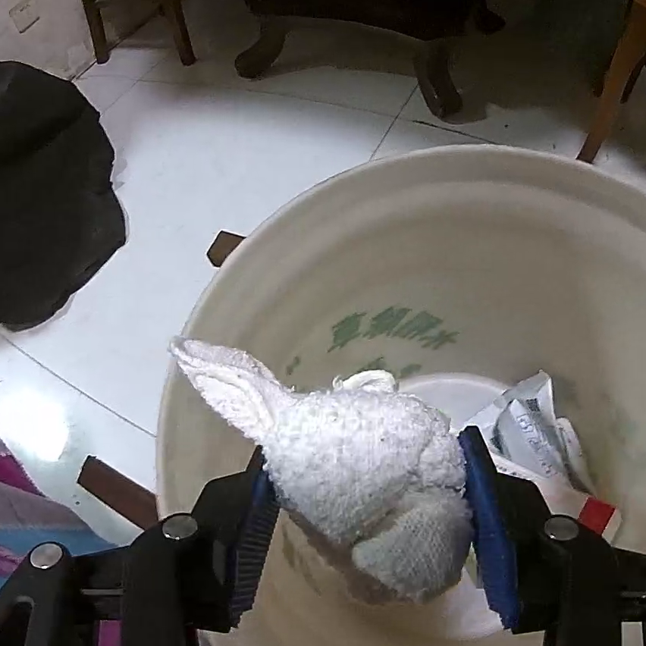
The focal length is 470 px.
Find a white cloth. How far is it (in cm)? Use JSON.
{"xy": [366, 467], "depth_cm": 9.0}
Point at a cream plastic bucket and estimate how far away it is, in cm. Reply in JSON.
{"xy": [518, 262], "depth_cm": 23.6}
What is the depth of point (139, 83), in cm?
108.5
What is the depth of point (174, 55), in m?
1.142
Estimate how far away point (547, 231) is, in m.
0.211
